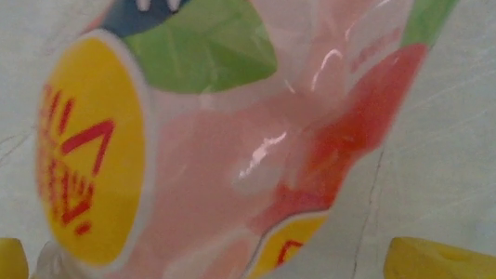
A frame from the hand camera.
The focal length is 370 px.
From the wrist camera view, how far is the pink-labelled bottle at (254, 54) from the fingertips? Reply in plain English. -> The gap from the gripper tips to the pink-labelled bottle at (254, 54) is around 60 mm.
